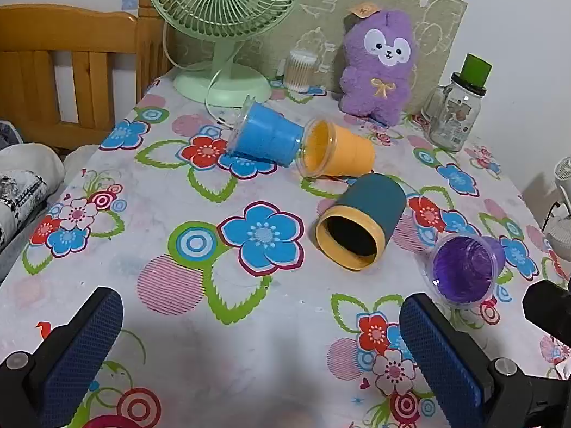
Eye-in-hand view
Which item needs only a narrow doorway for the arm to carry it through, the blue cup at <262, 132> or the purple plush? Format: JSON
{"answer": "the blue cup"}
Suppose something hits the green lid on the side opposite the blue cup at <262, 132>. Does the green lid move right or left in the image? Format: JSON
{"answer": "left"}
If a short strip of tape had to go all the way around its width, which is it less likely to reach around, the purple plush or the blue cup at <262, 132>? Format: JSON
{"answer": "the purple plush"}
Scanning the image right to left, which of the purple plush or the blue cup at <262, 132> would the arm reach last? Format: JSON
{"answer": "the blue cup"}
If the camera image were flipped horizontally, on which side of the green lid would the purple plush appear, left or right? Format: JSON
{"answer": "right"}
